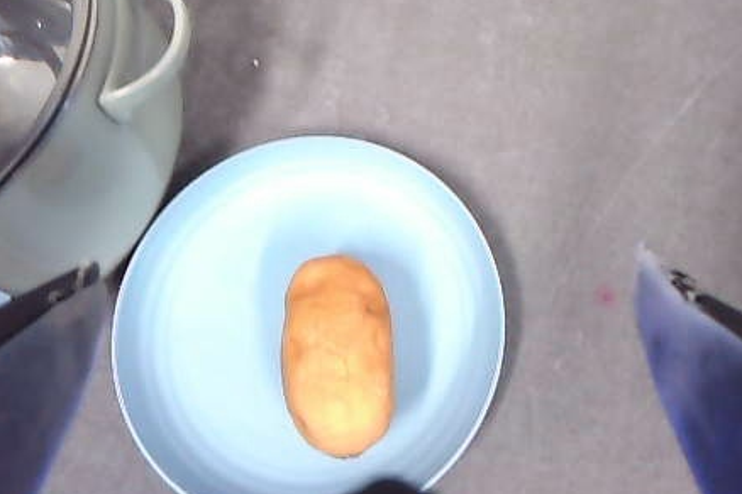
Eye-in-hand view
Prompt: Can the hand, opened 29 millimetres, get around the potato? Yes or no?
Response: No

Prompt: How long is the potato (millimetres)?
Response: 92 millimetres

Prompt: How wide should I open the fingers to get around the plate (millimetres)?
Response: 200 millimetres

Prompt: distance between the potato at (337, 354) and the plate at (212, 310) (millimetres)?
Response: 98 millimetres

Prompt: How far is the potato from me, looking through this camera (millimetres)?
Response: 346 millimetres

